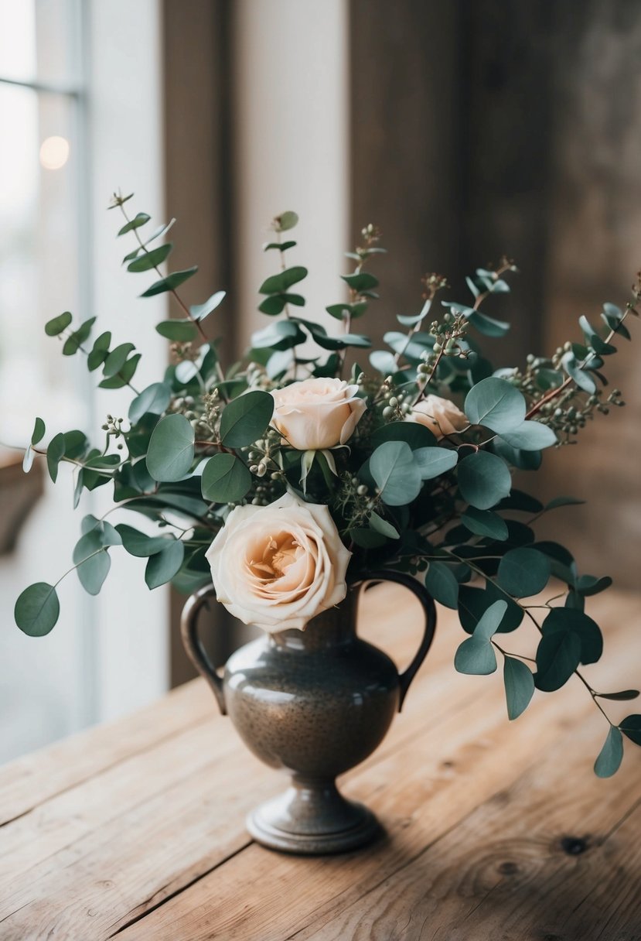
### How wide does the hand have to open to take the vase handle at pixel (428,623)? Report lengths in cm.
About 5.6 cm across.

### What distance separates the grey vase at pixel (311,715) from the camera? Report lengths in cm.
99.7 cm or so.

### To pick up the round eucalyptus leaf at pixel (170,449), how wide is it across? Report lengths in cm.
The round eucalyptus leaf at pixel (170,449): about 2.8 cm.

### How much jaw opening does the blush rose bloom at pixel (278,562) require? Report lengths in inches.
Best guess: 3.5 in.

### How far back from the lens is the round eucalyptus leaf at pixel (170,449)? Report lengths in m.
Roughly 0.914 m.

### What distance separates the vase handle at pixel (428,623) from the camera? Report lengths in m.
1.028 m.

